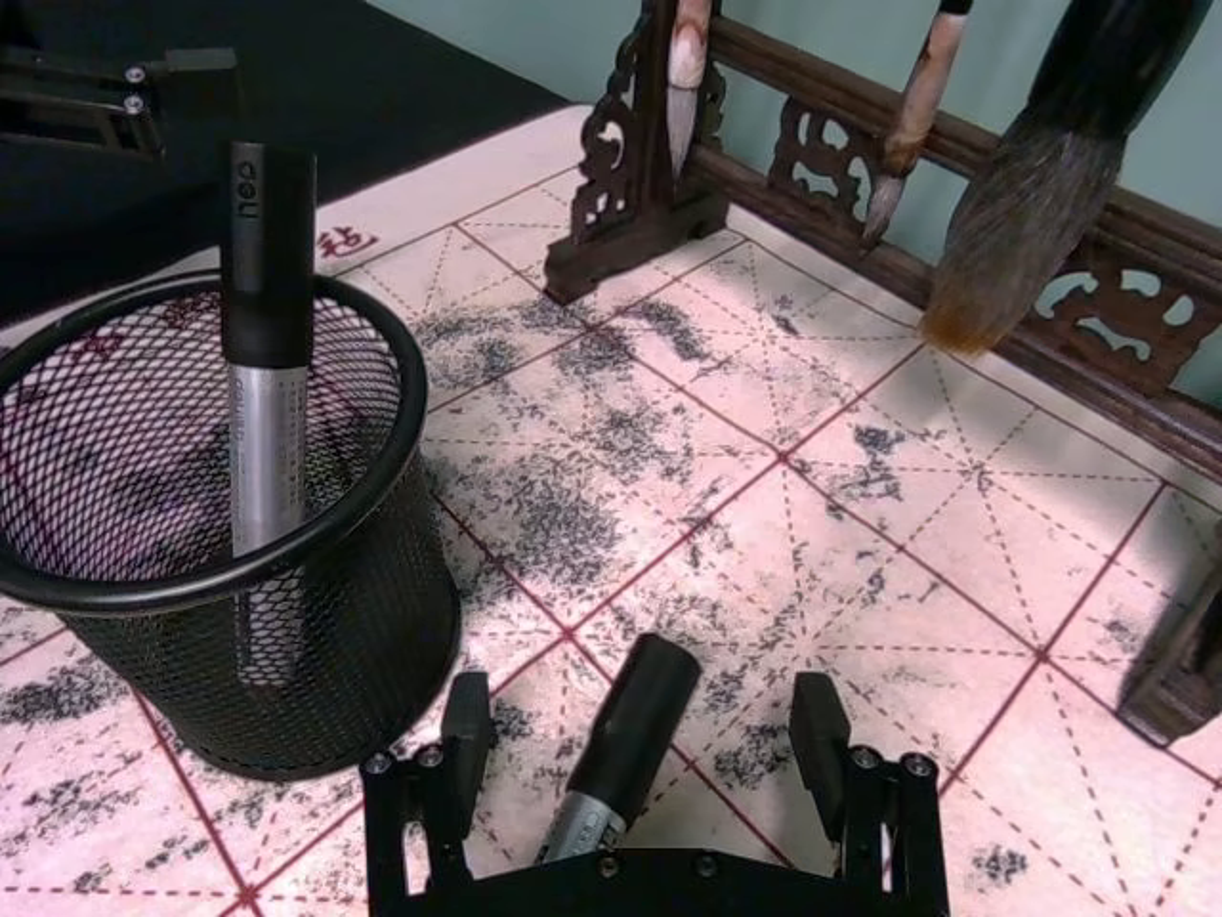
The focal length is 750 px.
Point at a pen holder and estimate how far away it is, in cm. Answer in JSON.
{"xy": [117, 543], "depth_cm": 22.5}
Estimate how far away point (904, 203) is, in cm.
32.0
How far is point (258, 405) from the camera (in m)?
0.159
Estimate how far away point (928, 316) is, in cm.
21.8
